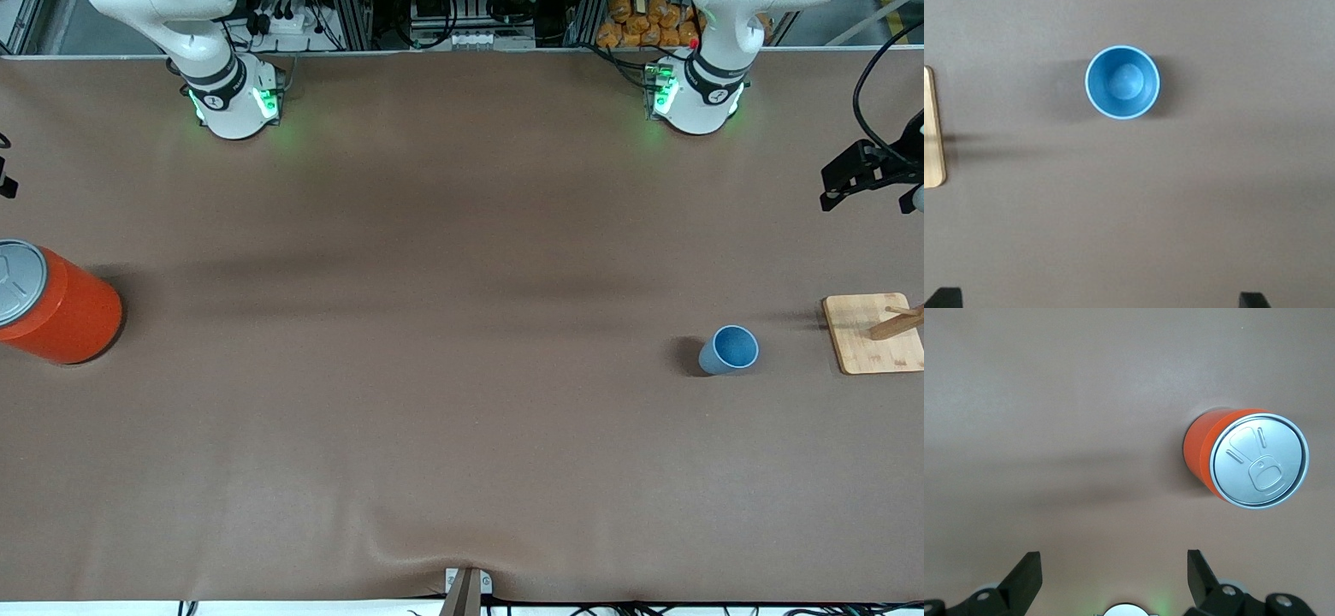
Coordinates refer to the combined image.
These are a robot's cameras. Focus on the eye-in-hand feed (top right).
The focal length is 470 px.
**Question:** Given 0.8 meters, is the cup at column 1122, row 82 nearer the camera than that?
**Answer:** Yes.

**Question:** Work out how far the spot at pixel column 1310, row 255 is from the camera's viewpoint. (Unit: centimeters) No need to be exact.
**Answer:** 64

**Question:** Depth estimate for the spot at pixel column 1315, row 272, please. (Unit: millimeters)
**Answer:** 641

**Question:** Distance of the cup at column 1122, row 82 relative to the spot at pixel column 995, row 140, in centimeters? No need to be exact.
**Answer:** 18

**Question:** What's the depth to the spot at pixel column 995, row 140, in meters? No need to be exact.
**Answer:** 0.61

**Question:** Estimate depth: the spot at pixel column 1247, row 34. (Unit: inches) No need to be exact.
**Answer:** 23

